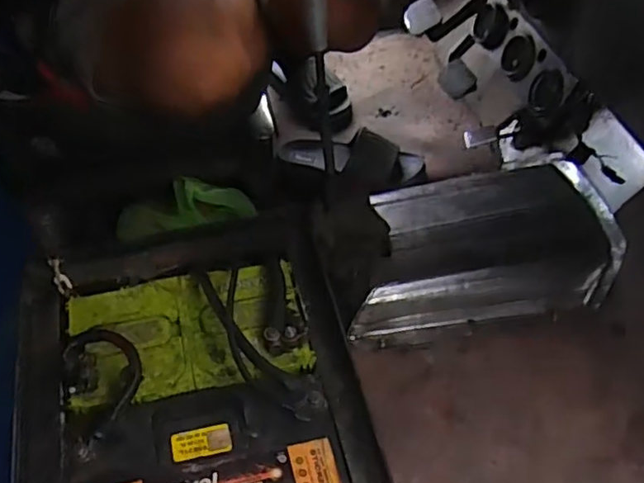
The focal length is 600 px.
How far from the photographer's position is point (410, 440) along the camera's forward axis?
2.810 feet

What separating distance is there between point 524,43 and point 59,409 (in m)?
0.747

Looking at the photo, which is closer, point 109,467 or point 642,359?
point 109,467

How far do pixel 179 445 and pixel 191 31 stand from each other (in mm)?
480

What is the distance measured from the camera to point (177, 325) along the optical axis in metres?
0.720

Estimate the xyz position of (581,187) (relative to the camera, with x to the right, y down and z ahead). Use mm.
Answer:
(426, -83, 1046)

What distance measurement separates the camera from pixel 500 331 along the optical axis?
37.18 inches

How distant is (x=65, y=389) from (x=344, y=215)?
49.8cm

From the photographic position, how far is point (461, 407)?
0.868 meters

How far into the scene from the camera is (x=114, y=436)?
0.613 meters

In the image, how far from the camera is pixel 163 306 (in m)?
0.740

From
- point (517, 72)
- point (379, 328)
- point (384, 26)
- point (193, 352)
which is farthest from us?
point (384, 26)

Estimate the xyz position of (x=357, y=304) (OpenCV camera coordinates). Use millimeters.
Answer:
(52, 102, 940)

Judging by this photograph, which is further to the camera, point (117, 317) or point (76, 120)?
point (76, 120)

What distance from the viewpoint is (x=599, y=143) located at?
102.6 cm

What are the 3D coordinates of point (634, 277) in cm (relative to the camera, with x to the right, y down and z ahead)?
(46.8, 6.0, 94.0)

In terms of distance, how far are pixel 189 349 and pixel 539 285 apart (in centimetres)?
57.6

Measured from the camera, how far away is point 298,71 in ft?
4.137

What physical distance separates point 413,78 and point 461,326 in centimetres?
59.6

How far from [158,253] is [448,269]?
44.9 cm

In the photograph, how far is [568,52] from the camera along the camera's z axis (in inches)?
30.95

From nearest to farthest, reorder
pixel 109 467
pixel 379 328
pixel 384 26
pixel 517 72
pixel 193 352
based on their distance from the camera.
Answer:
pixel 109 467 → pixel 193 352 → pixel 517 72 → pixel 379 328 → pixel 384 26

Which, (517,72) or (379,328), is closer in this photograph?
(517,72)
